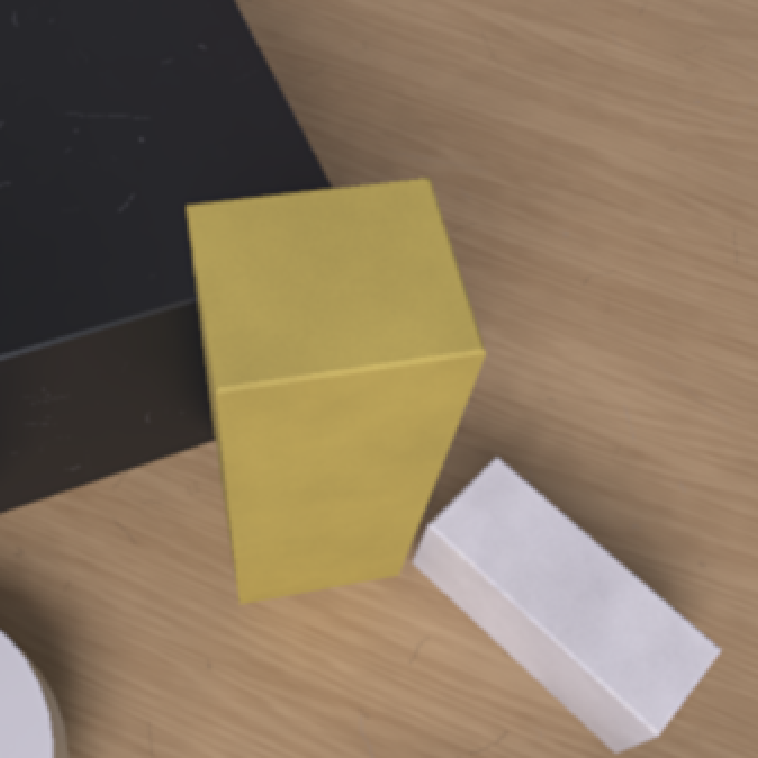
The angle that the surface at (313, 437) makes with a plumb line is 0 degrees.
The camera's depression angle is 61 degrees.
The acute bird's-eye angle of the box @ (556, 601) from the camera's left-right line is 43 degrees.
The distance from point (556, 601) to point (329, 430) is 5 inches.
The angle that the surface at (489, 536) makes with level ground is 0 degrees.
